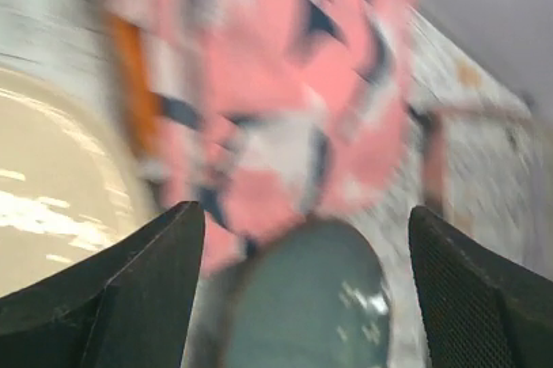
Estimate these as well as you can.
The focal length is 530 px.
The gap between the jaw tips and the cream plate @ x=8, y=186 is about 206 millimetres.
